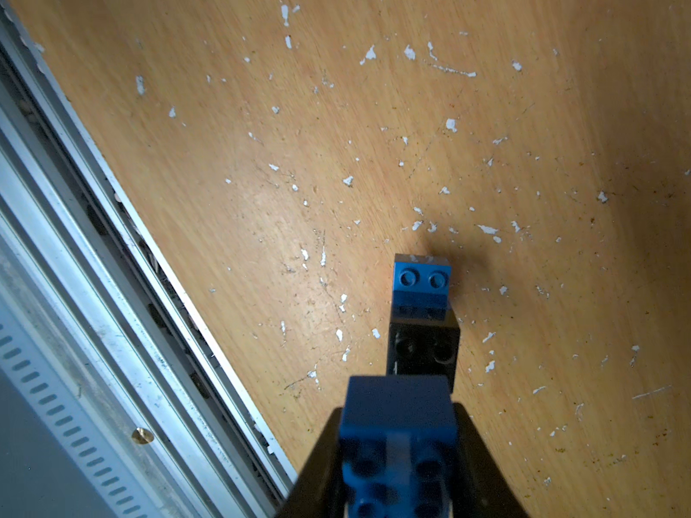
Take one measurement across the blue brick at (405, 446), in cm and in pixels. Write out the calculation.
Real size ≈ 2.8 cm
Edges: (341, 446), (454, 446)
Apparent size = 454 - 341 = 113 px
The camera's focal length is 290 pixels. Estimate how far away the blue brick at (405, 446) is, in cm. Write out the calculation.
Depth = focal length * real size / apparent size = 290 * 2.8 / 113 = 7.2 cm
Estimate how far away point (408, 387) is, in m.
0.085
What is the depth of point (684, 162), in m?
0.197
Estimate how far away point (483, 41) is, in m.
0.184
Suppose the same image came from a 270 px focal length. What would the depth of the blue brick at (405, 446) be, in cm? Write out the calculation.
Depth = focal length * real size / apparent size = 270 * 2.8 / 113 = 6.7 cm
